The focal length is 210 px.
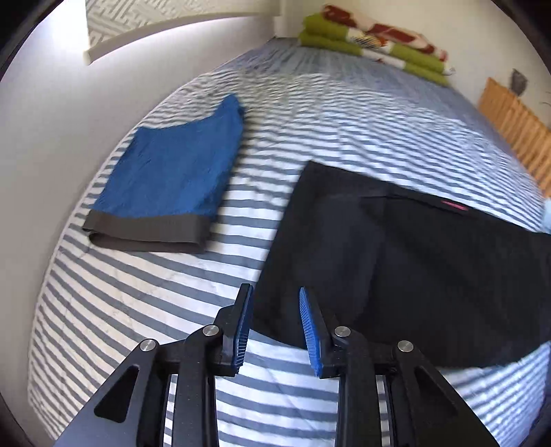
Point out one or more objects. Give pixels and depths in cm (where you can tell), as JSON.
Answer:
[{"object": "small pink label", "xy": [454, 205], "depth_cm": 23.2}, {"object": "striped bed cover", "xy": [310, 113], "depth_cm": 33.7}, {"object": "wall", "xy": [51, 120]}]

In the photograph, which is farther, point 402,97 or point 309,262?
point 402,97

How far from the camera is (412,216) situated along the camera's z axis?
0.224 meters

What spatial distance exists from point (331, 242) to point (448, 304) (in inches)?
6.24

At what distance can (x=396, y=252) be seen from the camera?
20.3cm

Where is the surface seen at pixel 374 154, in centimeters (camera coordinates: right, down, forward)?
(14.9, -12.1, 28.1)

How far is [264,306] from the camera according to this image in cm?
17.4

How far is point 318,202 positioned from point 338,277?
0.089 metres

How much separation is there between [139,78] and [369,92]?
556 millimetres

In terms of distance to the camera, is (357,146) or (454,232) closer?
(454,232)

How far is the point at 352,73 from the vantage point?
1.767 ft

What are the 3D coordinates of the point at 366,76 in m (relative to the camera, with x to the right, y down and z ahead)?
(0.313, -0.549, 0.536)

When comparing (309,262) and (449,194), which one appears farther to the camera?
(449,194)

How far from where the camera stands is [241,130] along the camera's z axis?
277mm

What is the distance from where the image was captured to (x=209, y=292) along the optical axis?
0.595ft

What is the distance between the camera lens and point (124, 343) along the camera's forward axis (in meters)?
0.148

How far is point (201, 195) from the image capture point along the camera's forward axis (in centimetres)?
22.4

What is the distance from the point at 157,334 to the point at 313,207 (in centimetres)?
20.9
